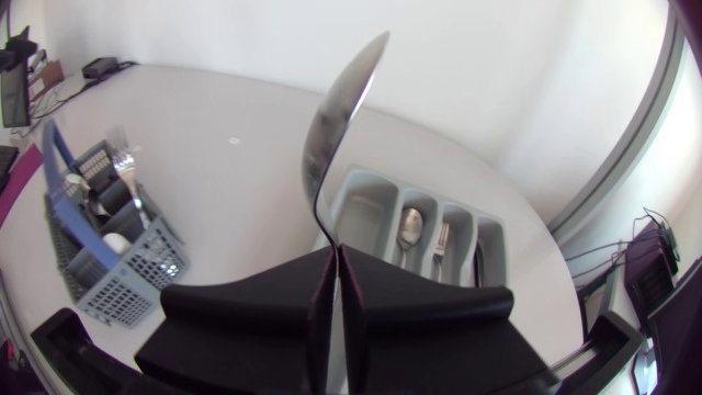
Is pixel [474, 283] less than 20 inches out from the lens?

Yes.

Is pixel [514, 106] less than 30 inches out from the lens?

Yes.

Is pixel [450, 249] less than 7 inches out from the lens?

No.

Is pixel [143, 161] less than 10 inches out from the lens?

No.

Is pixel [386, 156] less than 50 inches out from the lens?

Yes.

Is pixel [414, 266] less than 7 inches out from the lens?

No.

